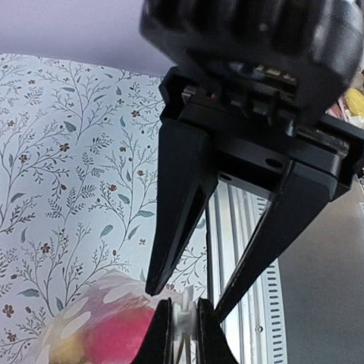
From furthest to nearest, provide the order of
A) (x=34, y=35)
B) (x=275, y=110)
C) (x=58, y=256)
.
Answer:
(x=34, y=35) → (x=58, y=256) → (x=275, y=110)

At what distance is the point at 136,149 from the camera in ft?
1.504

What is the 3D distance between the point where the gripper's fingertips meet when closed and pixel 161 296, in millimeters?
267

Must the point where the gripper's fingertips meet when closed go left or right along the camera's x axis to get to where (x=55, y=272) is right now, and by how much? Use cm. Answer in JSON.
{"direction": "left", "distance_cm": 17.2}

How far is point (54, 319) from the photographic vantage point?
27.1cm

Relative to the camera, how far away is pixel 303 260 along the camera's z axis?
43.8 centimetres

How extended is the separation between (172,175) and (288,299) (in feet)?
1.290

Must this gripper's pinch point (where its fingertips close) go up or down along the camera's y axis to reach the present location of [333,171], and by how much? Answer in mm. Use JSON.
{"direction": "up", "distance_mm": 55}

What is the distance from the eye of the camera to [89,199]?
1.250 feet

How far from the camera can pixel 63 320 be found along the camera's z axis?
0.265 m

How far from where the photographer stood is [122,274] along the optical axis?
13.30 inches

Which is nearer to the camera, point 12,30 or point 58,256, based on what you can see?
point 58,256

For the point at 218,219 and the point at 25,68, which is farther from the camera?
the point at 25,68

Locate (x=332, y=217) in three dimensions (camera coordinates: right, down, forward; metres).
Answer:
(0.348, 0.083, 0.526)

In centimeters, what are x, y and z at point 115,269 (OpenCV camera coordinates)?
(-9.2, 12.2, 33.8)

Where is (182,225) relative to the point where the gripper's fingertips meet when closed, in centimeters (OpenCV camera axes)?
(-0.1, -3.2, 1.9)

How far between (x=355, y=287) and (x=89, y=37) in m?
0.843

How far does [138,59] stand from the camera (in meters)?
0.598

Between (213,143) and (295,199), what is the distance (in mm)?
44

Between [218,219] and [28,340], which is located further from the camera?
[218,219]

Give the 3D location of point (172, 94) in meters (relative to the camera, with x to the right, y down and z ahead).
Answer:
(-0.005, -0.042, 0.118)

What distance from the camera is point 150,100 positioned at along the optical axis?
539mm

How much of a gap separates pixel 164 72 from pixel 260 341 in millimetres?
627

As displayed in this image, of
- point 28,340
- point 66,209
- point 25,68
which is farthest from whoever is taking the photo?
point 25,68

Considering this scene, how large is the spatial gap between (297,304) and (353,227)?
0.279 meters

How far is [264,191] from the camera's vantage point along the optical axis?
0.465 feet

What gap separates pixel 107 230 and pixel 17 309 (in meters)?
0.175
